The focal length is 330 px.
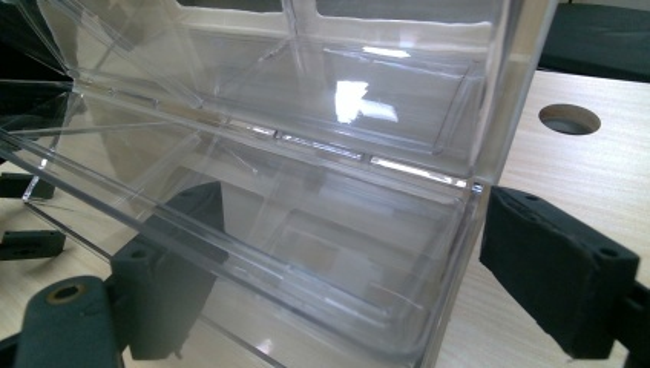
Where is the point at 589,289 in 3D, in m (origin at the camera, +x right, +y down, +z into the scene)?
(0.053, 0.021, 0.066)

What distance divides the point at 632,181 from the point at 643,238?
5.6 cm

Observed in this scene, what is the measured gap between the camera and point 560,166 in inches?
10.92

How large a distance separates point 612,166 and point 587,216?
6.4cm

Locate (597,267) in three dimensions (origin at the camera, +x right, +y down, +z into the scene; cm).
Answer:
(5.3, 1.6, 6.4)

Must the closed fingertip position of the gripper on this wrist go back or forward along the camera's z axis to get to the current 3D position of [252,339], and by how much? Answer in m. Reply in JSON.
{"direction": "forward", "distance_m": 0.102}

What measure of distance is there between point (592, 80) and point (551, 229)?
1.267ft

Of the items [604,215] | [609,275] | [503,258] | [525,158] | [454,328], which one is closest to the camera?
[609,275]

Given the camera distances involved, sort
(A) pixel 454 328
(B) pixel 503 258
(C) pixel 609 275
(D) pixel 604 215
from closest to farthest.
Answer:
(C) pixel 609 275 < (B) pixel 503 258 < (A) pixel 454 328 < (D) pixel 604 215

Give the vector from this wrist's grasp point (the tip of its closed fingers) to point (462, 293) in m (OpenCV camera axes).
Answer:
(0.081, 0.065, 0.104)

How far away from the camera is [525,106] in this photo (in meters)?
0.338

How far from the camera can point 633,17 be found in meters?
0.928

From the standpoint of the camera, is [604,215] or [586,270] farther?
[604,215]

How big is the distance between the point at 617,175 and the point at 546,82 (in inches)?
5.68

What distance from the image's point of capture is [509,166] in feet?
0.936

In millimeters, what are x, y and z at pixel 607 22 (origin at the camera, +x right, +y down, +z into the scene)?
(796, -453, 931)

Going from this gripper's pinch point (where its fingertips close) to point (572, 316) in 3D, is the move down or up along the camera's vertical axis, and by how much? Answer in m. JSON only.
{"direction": "down", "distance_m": 0.021}

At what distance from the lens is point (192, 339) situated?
0.721ft

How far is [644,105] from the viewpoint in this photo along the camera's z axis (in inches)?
12.44

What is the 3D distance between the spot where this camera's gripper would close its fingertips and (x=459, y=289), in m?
0.146

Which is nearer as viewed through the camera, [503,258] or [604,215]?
[503,258]

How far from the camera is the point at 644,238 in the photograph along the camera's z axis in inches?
8.86

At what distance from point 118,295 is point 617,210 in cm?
31.0

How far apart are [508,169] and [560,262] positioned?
23.8 centimetres

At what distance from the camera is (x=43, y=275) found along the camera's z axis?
272mm

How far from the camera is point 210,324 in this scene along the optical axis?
0.225 metres

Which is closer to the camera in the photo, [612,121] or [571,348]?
[571,348]
